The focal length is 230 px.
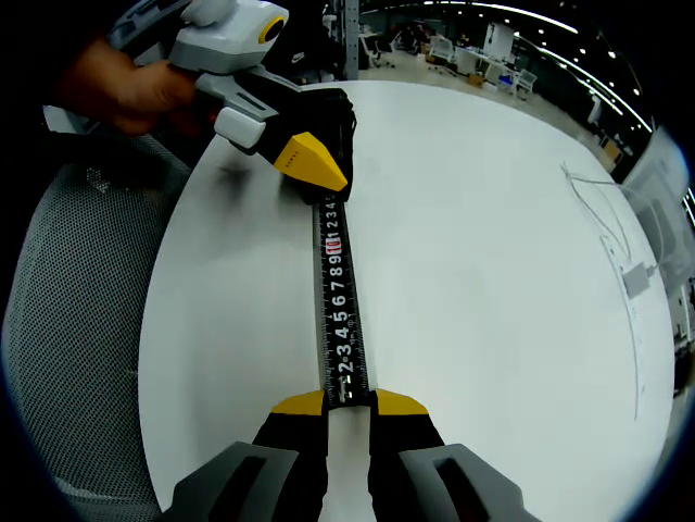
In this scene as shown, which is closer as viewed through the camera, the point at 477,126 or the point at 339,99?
the point at 339,99

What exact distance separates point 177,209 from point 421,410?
0.921ft

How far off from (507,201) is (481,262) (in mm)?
90

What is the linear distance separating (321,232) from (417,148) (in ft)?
0.50

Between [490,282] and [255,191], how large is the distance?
21.6 cm

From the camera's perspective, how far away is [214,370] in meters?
0.13

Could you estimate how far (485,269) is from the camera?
155 millimetres

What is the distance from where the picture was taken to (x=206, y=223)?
182 mm

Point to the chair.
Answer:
(76, 325)

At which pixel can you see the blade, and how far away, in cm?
[337, 295], 13.1 cm

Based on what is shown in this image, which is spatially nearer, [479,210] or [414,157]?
[479,210]

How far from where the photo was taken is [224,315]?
5.72 inches

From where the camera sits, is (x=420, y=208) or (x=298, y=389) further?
(x=420, y=208)

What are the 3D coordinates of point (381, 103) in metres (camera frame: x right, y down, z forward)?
(0.047, -0.261, 0.274)

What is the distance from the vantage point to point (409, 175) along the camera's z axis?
0.20m

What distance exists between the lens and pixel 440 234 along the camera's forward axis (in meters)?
0.17

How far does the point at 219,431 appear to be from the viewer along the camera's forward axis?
0.362ft

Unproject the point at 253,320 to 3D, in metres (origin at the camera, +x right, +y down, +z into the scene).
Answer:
(-0.066, 0.029, 0.144)

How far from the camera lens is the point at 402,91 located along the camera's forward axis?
1.040 feet
